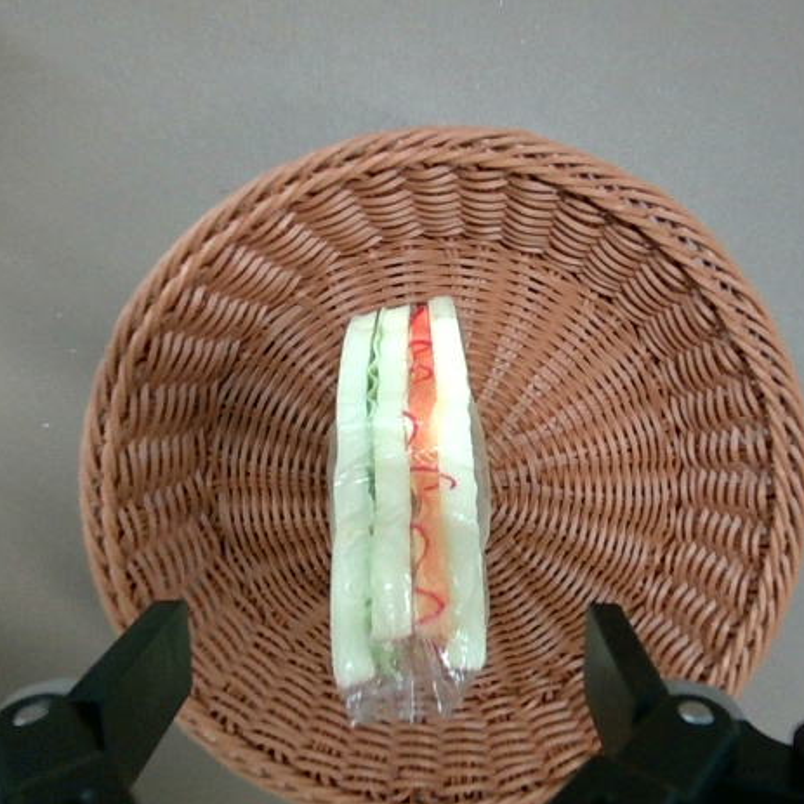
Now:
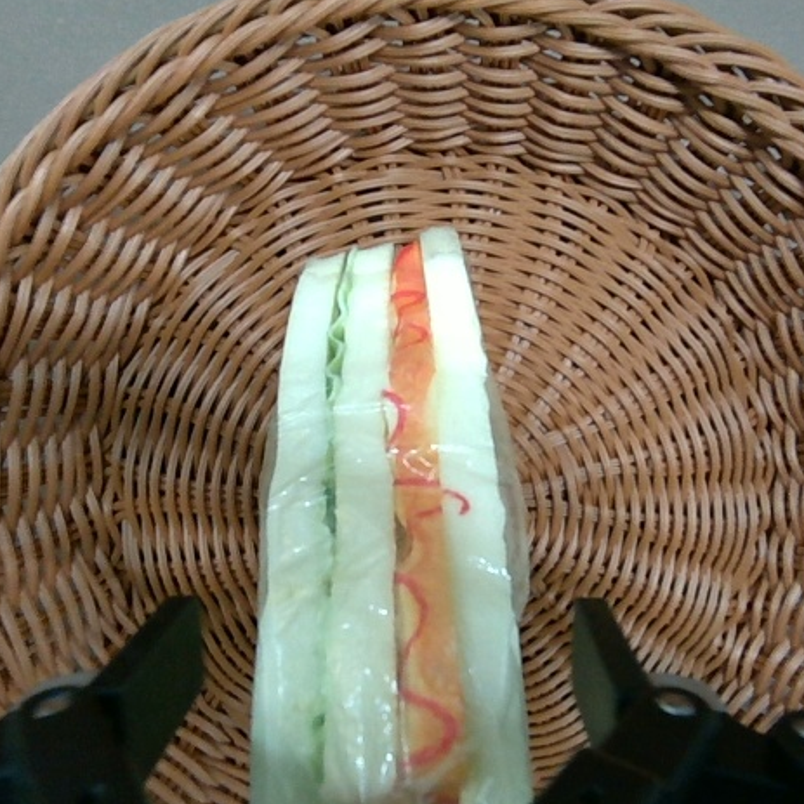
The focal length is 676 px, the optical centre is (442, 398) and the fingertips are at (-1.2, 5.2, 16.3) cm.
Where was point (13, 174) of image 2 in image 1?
[166, 267]
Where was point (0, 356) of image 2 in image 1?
[150, 383]
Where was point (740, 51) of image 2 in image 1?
[640, 190]
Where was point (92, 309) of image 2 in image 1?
[205, 349]
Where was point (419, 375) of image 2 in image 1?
[426, 402]
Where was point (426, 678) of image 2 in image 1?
[427, 579]
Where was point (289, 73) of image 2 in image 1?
[342, 198]
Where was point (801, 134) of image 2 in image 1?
[681, 244]
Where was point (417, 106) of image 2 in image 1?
[427, 212]
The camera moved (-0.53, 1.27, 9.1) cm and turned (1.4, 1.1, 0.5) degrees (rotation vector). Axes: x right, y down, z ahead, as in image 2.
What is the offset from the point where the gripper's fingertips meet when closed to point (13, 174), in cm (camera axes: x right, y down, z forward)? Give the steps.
Match in image 1: (166, 267)
Lens distortion: small
Corrected for the turn = (166, 267) rotated by (-1.4, -1.1, -0.5) degrees = (151, 286)
Shift in x = 151 - 13 = 138 px
Pixels from centre = 151 - 442 = -291 px
Depth = (focal length × move right - pixels from centre × move ahead) / shift = (676 × (-0.53) - (-291) × 9.1) / 138 = (-358.28 - (-2648.1)) / 138 = 2289.82 / 138 = 16.6 cm
Right of the camera ≈ -10.7 cm
Down from the camera ≈ -5.5 cm
Offset = (right, down, depth) - fingertips = (-10.7, -5.5, 16.6) - (-1.2, 5.2, 16.3) = (-9.5, -10.7, 0.3) cm
Would the fingertips close on that exact spot? no
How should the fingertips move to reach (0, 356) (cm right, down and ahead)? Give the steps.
Match in image 1: (150, 383)
Lens distortion: small
Corrected for the turn = (150, 383) rotated by (-1.4, -1.1, -0.5) degrees = (134, 402)
Shift in x = 134 - 0 = 134 px
Pixels from centre = 134 - 442 = -308 px
Depth = (focal length × move right - pixels from centre × move ahead) / shift = (676 × (-0.53) - (-308) × 9.1) / 134 = (-358.28 - (-2802.8)) / 134 = 2444.52 / 134 = 18.2 cm
Right of the camera = (x - centre x) × depth / focal length = (0 - 442) × 18.2 / 676 = -11.9 cm
Down from the camera = (y - centre y) × depth / focal length = (356 - 398) × 18.2 / 676 = -1.1 cm
Offset = (right, down, depth) - fingertips = (-11.9, -1.1, 18.2) - (-1.2, 5.2, 16.3) = (-10.7, -6.3, 1.9) cm
Would the fingertips close on that exact spot? no
